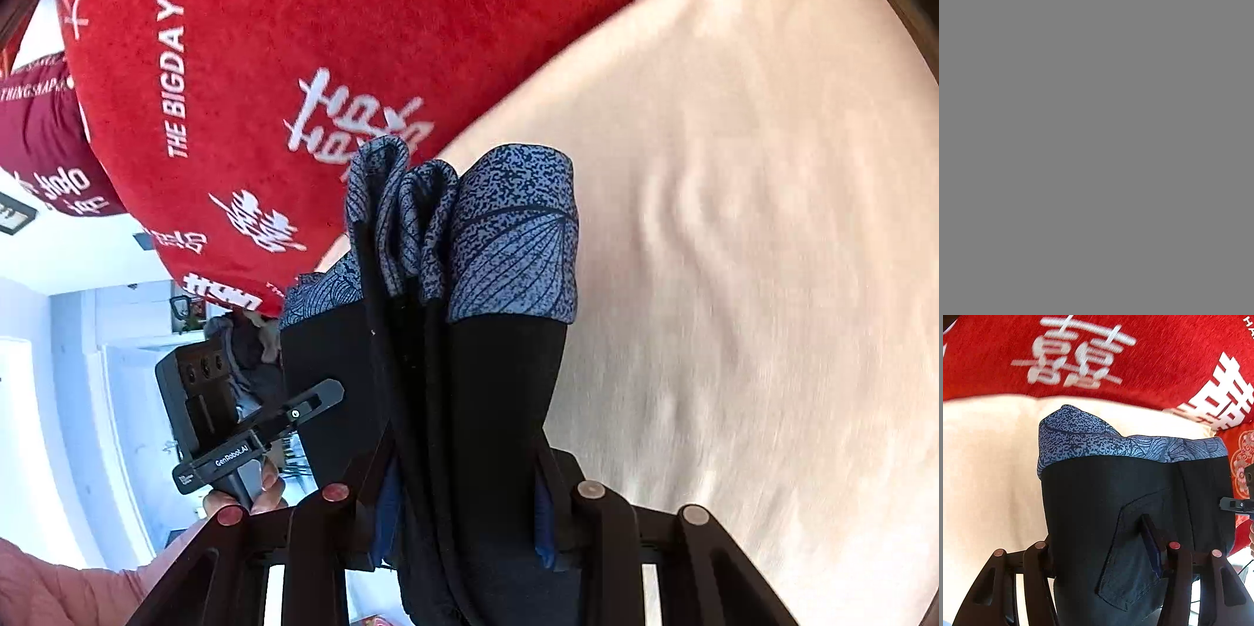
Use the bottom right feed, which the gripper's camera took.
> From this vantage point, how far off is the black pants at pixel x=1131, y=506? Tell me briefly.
11.7 centimetres.
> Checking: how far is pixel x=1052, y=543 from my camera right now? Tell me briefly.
About 9.7 centimetres.
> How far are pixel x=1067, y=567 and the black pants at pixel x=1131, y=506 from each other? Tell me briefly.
The distance is about 7.1 centimetres.
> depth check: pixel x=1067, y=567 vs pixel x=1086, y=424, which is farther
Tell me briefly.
Probably pixel x=1086, y=424.
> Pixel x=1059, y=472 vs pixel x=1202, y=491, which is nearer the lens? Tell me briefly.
Pixel x=1059, y=472 is closest.
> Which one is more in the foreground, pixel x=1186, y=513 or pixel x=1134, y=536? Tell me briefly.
Pixel x=1134, y=536.
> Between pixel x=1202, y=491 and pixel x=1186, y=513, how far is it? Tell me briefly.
My estimate is 4.4 centimetres.
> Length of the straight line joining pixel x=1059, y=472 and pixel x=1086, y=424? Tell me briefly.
Somewhere around 4.7 centimetres.
